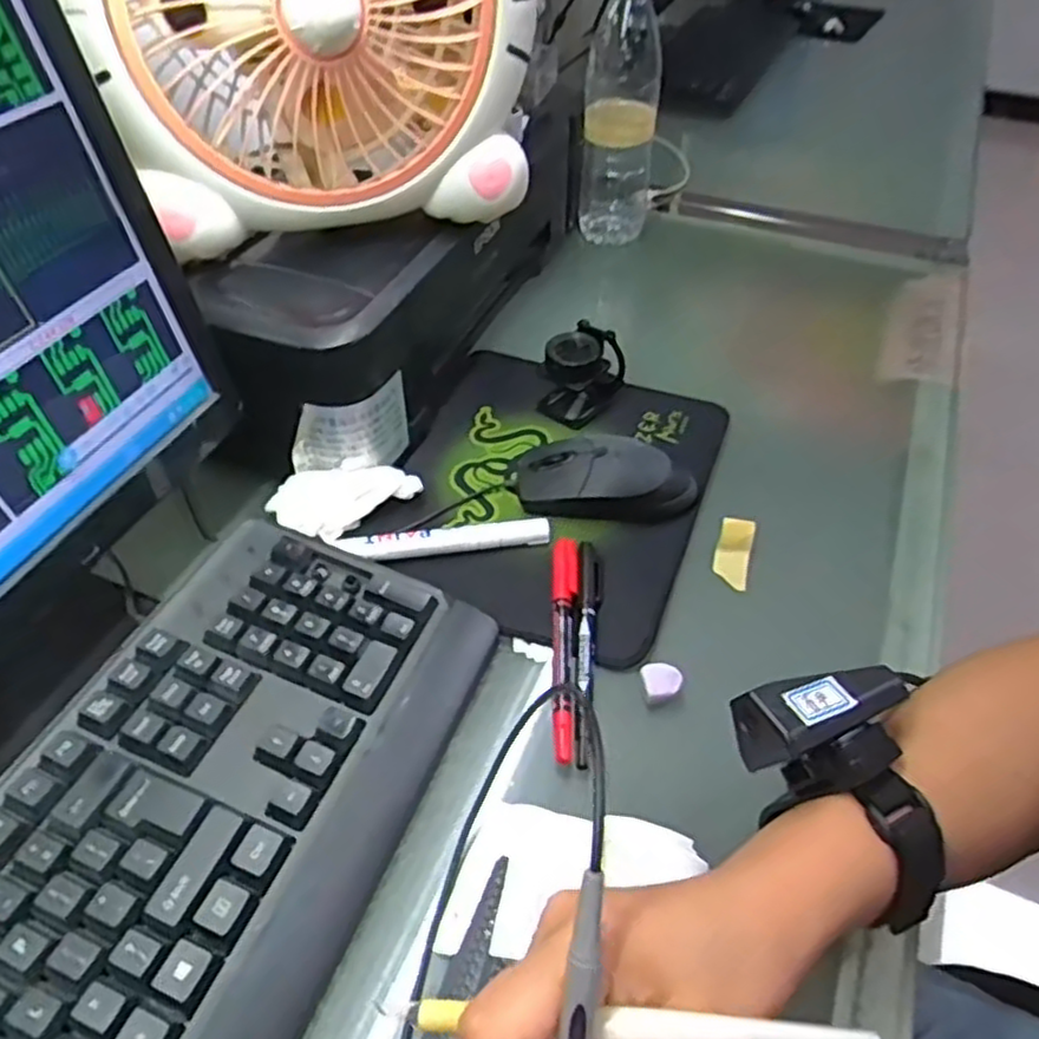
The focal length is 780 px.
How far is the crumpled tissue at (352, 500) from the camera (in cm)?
49.5
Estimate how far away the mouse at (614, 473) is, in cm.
50.3
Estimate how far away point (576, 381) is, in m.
0.558
